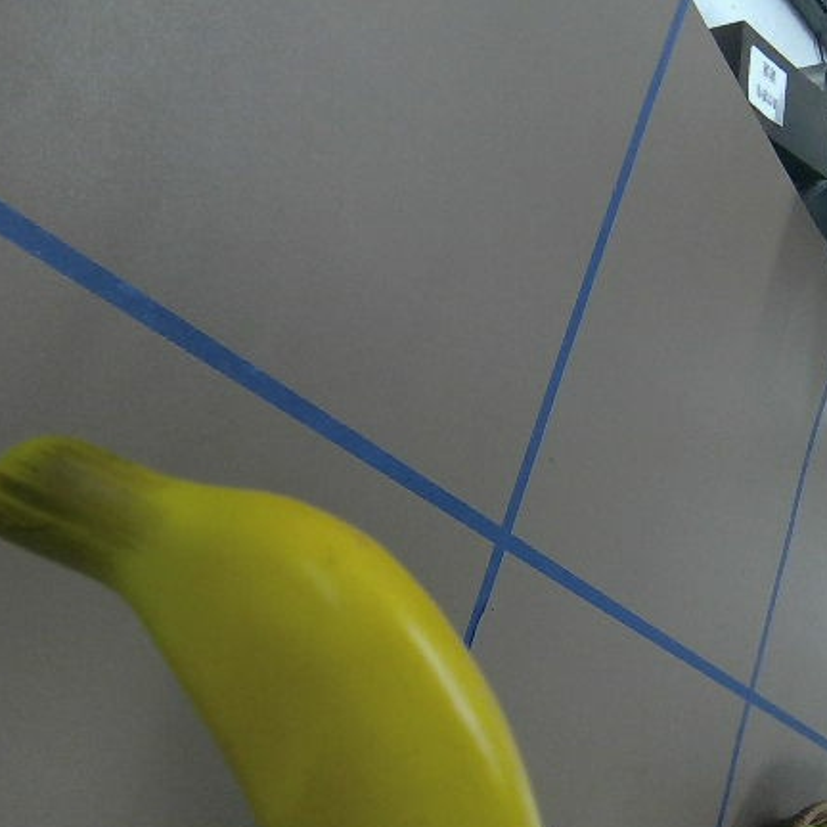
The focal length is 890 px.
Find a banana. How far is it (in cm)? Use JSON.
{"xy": [357, 722], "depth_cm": 12.6}
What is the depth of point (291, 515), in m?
0.149
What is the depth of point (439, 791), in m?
0.122
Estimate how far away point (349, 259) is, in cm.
40.6
